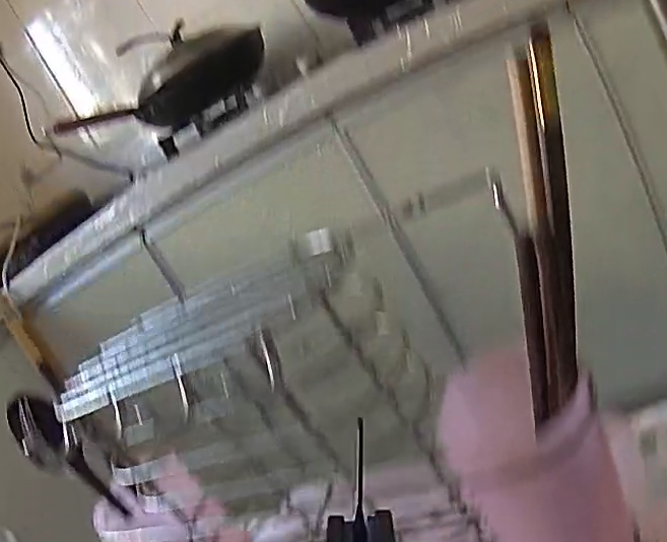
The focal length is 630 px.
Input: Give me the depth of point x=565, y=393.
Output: 20.3cm
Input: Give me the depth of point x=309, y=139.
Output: 96.2cm
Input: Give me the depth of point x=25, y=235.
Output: 131.2cm
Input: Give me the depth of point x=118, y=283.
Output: 112.3cm
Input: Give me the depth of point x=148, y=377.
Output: 21.8cm
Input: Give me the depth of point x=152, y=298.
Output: 112.3cm
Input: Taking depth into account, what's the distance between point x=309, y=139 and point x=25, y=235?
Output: 75.6cm
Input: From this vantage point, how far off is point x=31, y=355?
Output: 118.1cm
